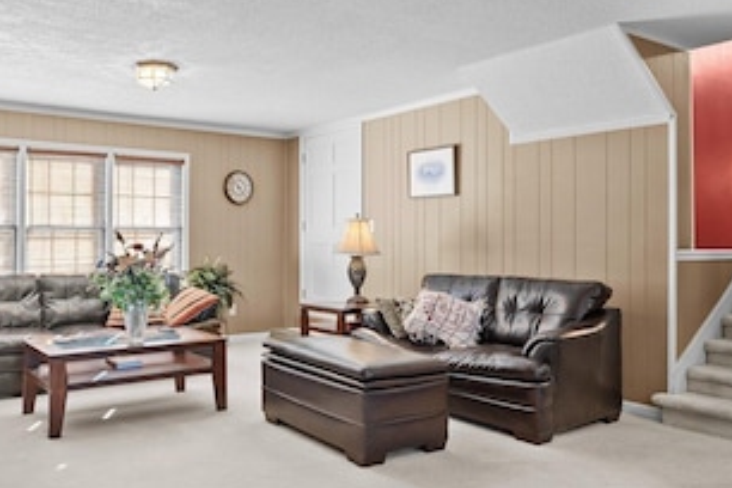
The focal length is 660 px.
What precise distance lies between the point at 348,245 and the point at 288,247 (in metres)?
1.89

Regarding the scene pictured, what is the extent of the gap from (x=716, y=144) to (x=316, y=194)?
3.88 m

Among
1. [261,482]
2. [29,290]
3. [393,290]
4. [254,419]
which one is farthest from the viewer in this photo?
[393,290]

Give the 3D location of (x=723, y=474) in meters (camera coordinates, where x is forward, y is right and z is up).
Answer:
(3.71, 1.73, -1.16)

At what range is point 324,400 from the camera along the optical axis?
3770mm

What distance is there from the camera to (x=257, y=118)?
709 centimetres

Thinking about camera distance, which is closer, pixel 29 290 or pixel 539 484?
pixel 539 484

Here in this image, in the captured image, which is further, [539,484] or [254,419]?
[254,419]

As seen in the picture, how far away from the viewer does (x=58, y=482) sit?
9.80 ft

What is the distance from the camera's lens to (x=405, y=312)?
5.34 meters

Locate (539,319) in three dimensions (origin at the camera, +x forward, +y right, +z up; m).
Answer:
(4.88, 1.14, -0.52)

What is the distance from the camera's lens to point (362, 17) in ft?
13.3

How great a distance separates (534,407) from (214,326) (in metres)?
2.56

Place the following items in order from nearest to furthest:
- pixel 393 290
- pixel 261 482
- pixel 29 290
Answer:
pixel 261 482 → pixel 29 290 → pixel 393 290

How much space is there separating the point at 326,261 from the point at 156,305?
315cm

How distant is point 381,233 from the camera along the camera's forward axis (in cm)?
705

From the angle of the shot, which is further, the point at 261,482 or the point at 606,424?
the point at 606,424

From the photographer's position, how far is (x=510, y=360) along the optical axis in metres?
4.22

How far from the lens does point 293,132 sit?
804 centimetres

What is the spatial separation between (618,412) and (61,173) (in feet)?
17.3

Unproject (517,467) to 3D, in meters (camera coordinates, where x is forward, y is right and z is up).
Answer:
(3.64, 0.75, -1.16)

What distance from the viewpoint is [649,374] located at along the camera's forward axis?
497cm

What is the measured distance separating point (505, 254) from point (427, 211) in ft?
3.25
